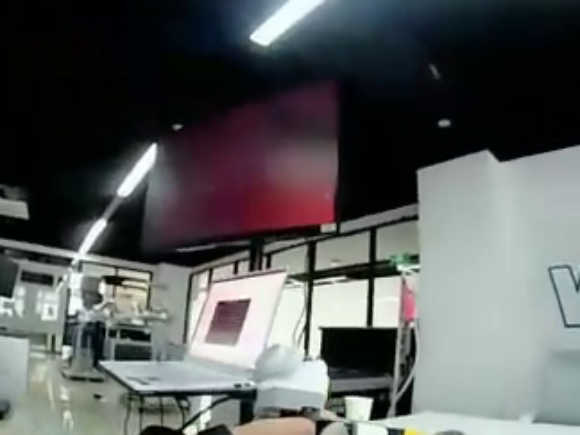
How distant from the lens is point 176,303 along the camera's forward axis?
13.383ft

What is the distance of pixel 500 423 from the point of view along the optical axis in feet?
2.151

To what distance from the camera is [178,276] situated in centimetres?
420.9

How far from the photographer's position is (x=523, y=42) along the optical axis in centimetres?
162.3

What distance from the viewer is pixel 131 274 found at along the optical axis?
13.923 ft
